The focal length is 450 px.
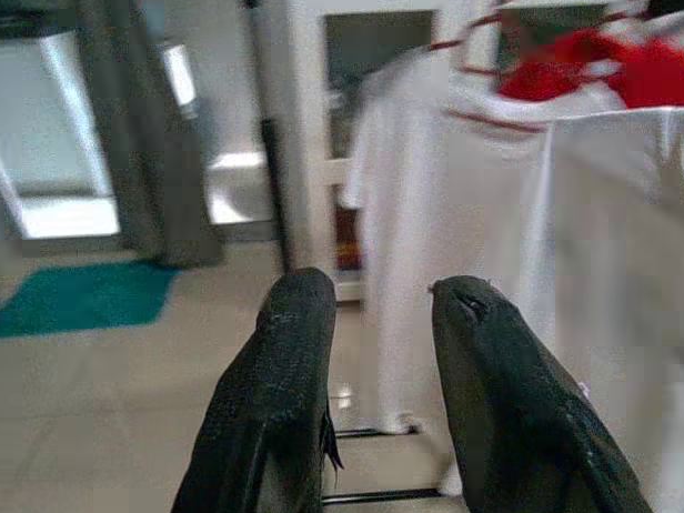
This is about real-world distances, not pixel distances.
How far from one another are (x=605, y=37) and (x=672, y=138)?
7.37 inches

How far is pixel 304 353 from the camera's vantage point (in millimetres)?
68

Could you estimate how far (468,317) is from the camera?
7.8cm

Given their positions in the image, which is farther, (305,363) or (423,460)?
(423,460)

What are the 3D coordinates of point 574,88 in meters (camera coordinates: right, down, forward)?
(0.260, -0.188, 0.501)

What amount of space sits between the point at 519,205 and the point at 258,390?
52.6 cm

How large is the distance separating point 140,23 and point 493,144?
929 millimetres

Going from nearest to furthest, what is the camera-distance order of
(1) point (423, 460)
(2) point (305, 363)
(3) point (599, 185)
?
(2) point (305, 363)
(3) point (599, 185)
(1) point (423, 460)

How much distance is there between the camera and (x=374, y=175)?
64.9 centimetres

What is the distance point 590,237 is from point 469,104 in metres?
0.20

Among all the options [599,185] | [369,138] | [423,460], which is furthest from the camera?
[423,460]

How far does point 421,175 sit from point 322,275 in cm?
53.7

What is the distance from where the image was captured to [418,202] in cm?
63.5

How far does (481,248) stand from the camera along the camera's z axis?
23.84 inches

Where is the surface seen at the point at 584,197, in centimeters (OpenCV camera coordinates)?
(25.5, -6.2, 47.2)

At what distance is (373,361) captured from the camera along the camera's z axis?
2.755 feet

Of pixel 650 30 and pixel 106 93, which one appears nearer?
pixel 650 30

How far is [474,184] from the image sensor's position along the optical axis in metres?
0.56

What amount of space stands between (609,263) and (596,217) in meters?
0.05

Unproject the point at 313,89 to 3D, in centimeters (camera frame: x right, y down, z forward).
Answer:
(-5.8, -34.4, 93.3)

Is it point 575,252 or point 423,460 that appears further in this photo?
point 423,460

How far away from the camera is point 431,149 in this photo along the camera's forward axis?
0.58 meters

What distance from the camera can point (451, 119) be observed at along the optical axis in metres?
0.54
